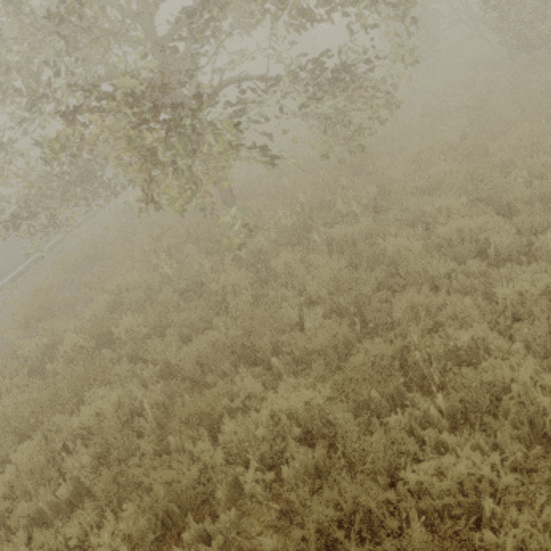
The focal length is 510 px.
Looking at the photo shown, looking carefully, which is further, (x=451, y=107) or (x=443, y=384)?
(x=451, y=107)

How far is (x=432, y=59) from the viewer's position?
22011 mm

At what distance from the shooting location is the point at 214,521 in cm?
509

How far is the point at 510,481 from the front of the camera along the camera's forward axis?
4.14 metres

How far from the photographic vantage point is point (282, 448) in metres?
5.49

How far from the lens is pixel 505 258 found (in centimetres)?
749

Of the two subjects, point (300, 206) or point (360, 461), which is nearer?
point (360, 461)

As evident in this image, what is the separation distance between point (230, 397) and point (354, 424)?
1.76 meters

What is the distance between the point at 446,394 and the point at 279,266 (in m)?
3.48

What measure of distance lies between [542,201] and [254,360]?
16.7 feet

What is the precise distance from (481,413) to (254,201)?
7.66 m

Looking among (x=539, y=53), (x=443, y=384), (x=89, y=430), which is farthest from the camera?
(x=539, y=53)

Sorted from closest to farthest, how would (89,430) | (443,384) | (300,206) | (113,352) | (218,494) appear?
(218,494), (443,384), (89,430), (113,352), (300,206)

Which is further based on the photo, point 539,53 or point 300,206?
point 539,53

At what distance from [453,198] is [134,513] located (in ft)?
20.6

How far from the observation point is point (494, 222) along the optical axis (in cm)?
769

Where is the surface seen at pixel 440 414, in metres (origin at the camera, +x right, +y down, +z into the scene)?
(1.49, 1.25, 4.97)

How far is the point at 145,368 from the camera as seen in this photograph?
24.9 feet

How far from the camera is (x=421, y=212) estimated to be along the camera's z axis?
28.9 feet

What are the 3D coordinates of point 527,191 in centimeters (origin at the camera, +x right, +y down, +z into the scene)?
(389, -135, 819)

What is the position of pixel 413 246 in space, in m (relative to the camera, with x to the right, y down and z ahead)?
(1.92, -0.46, 7.41)

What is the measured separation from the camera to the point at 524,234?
7.63 metres

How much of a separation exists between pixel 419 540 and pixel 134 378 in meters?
4.34
